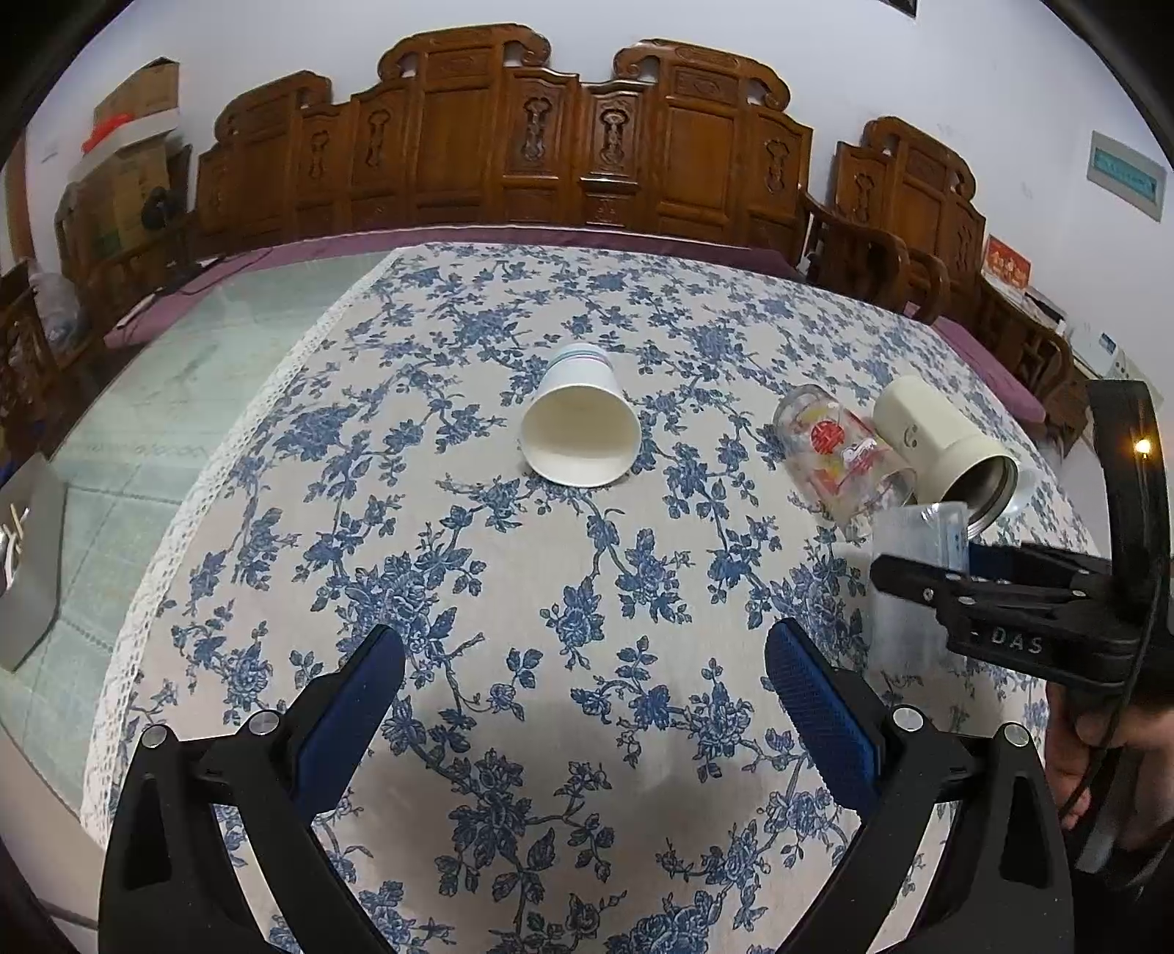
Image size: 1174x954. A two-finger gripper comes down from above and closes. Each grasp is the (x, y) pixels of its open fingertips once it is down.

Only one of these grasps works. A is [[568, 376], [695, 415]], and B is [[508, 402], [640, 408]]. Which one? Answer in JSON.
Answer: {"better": "B", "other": "finger_hits_object"}

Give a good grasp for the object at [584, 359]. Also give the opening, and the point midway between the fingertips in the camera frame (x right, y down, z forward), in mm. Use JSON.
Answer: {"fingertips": [[516, 385], [647, 427]], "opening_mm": 89, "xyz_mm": [-5, -58, 275]}

